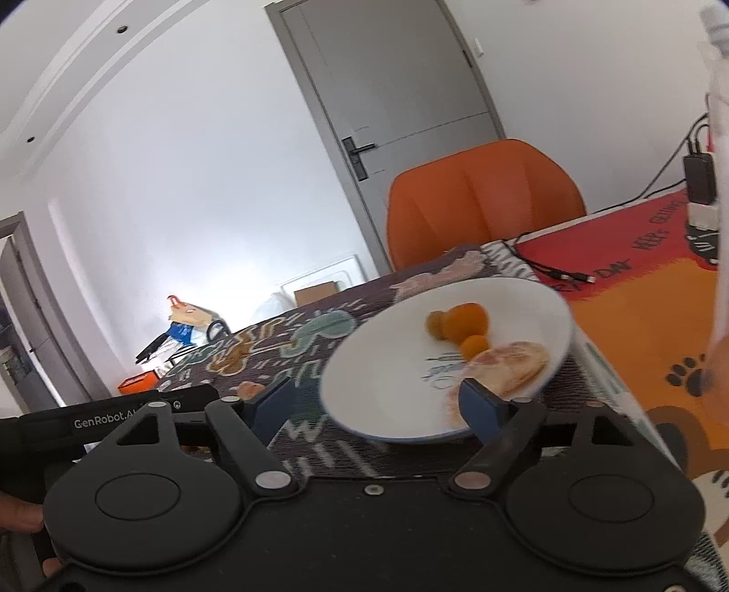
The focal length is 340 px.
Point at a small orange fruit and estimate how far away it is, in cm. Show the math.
Location: (472, 346)
Opposite edges: (461, 353), (486, 338)
Apparent size = √((486 - 461)² + (353 - 338)²) = 29 px
Real size ≈ 2.4 cm
Distance = focal length × real size / apparent size = 340 × 2.4 / 29 = 28.1 cm
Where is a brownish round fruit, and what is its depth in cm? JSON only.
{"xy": [433, 323], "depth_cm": 32.1}
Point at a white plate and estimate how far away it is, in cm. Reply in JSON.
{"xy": [388, 379], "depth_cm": 29.3}
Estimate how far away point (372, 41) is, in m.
1.366
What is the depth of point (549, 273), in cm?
36.4
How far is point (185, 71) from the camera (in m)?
1.416
